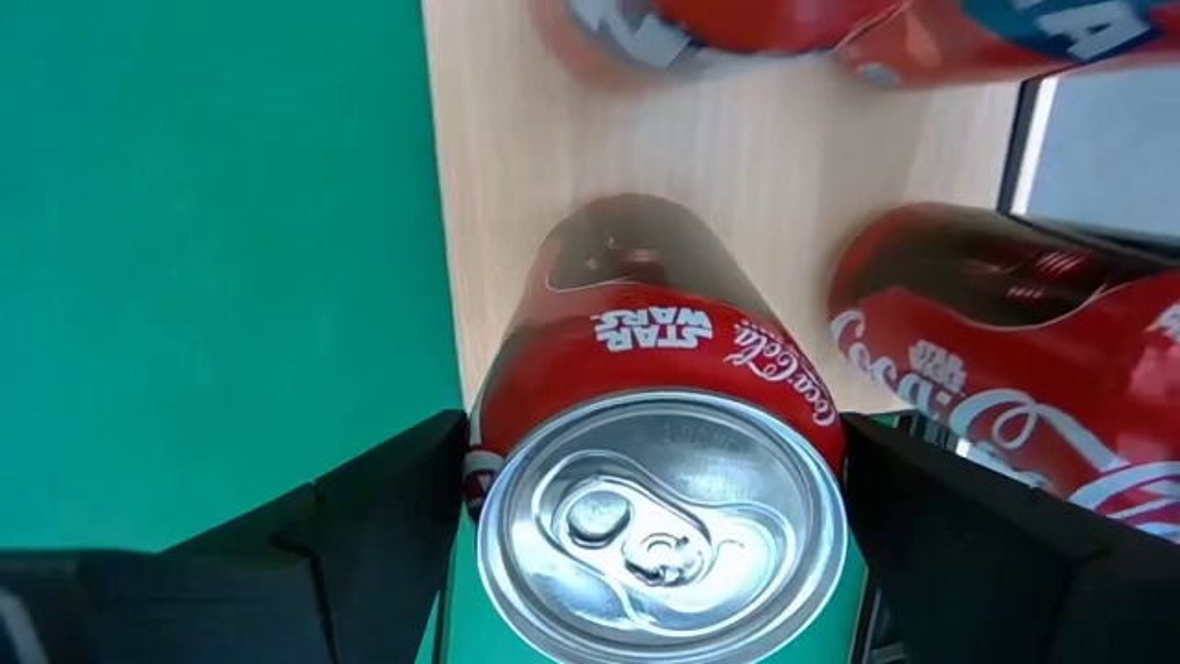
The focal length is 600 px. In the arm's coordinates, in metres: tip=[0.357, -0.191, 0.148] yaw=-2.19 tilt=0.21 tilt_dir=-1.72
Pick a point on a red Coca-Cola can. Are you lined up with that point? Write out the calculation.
Red Coca-Cola can: pixel (657, 460)
Going straight down, the gripper lands at: (653, 435)
Gap right in the image: about -0.004 m
Gap up in the image: about 0.004 m
Image right, in the arm's axes = (cos(yaw), sin(yaw)) = (cos(-2.19), sin(-2.19)) = (-0.580, -0.814)
Image up, in the arm's axes = (-sin(yaw), cos(yaw)) = (0.814, -0.580)
Move = gap right * image right + gap up * image up = -0.004 * (-0.580, -0.814) + 0.004 * (0.814, -0.580) = (0.006, 0.001) m
New position = tip + move = (0.357, -0.191) + (0.006, 0.001) = (0.363, -0.190) m
Distance to move = sqrt(0.006^2 + 0.001^2) = 0.006 m
Lined up (within 0.02 m)? 0.006 < 0.02, so yes
